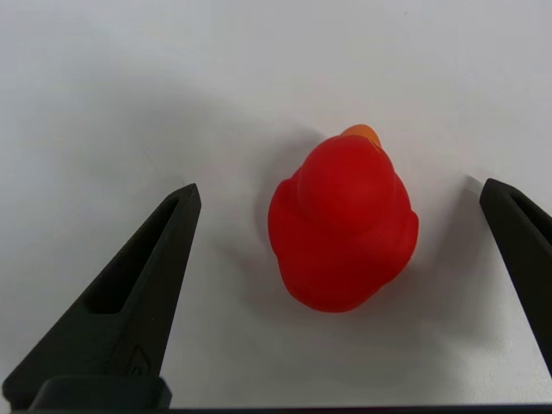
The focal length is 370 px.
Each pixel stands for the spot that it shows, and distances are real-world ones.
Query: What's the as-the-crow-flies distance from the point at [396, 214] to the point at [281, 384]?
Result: I'd say 2.8 in.
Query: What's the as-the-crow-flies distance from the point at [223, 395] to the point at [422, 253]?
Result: I'd say 3.3 in.
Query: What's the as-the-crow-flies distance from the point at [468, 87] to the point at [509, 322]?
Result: I'd say 3.3 in.
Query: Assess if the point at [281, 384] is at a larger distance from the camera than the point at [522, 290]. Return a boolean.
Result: True
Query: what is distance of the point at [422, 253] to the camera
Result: That's 4.8 in.
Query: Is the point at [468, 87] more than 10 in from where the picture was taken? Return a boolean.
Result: False
